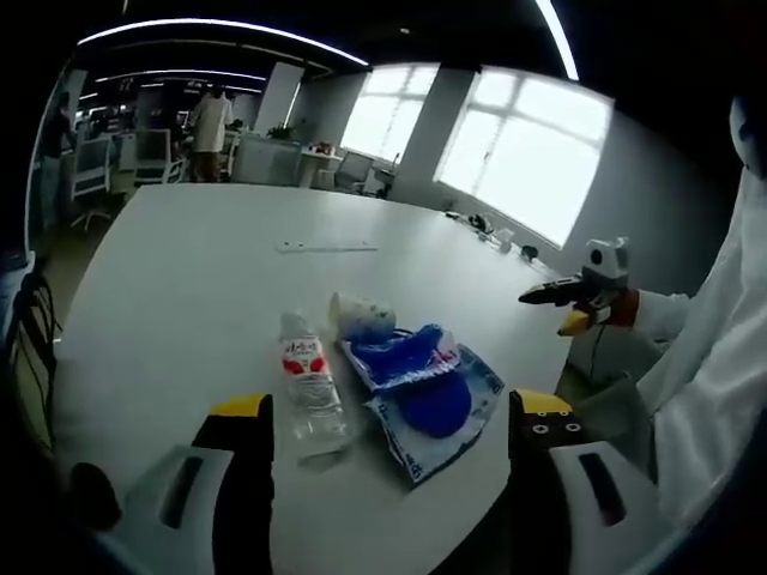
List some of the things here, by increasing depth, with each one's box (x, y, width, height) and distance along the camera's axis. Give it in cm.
1. clear plastic bottle: [280, 313, 69, 143], 19.6 cm
2. blue plastic package: [366, 345, 139, 140], 22.4 cm
3. white paper cup: [330, 292, 67, 49], 31.2 cm
4. blue plastic package: [340, 325, 119, 68], 31.5 cm
5. office chair: [231, 134, 71, 52], 133.5 cm
6. office chair: [318, 151, 56, 44], 301.0 cm

